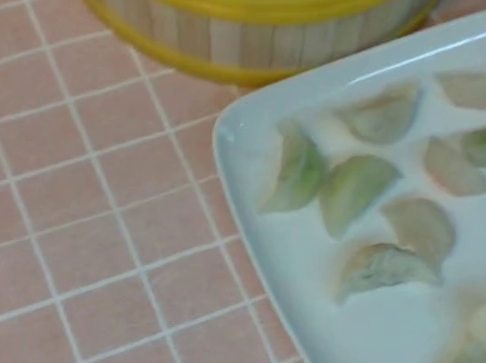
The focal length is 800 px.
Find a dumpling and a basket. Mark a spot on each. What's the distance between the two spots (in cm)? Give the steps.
Dumpling: at (379, 118), depth ≈ 46.0 cm
Basket: at (236, 38), depth ≈ 45.3 cm
Difference across the image ≈ 9.2 cm
Depth difference = 46.0 - 45.3 = 0.7 cm
Distance = √(difference across the image² + depth difference²) = √(9.2² + 0.7²) = 9.2 cm
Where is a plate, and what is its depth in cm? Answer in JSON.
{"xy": [374, 342], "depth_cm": 42.8}
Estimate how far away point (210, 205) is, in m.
0.457
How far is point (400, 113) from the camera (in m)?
0.466
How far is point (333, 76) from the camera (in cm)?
47.1
